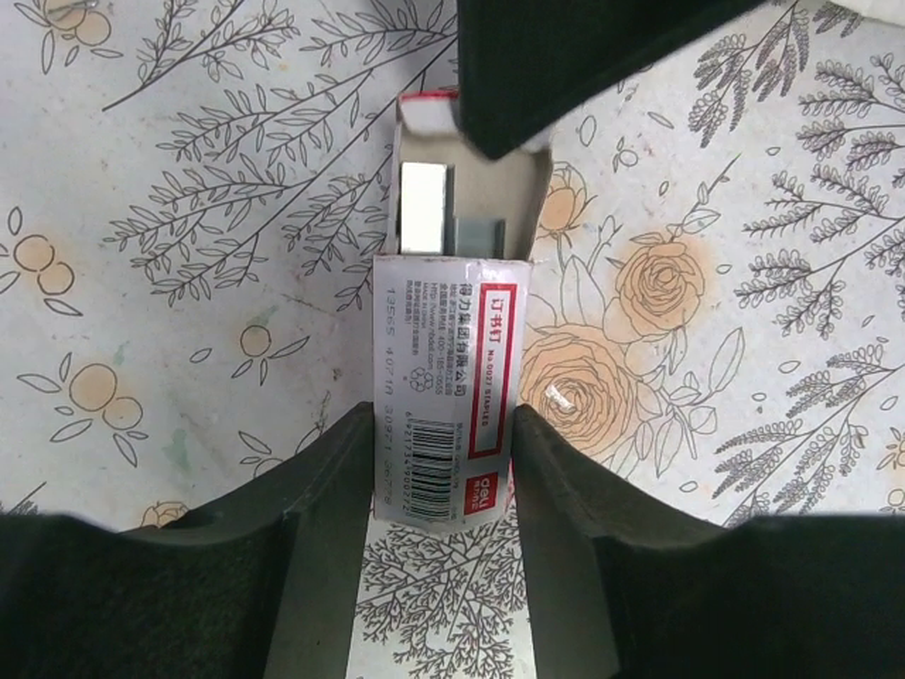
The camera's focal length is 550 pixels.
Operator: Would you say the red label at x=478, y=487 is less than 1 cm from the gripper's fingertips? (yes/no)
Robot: No
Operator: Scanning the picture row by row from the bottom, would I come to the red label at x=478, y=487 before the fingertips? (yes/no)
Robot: Yes
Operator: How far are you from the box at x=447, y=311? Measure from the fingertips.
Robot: Approximately 3.5 cm
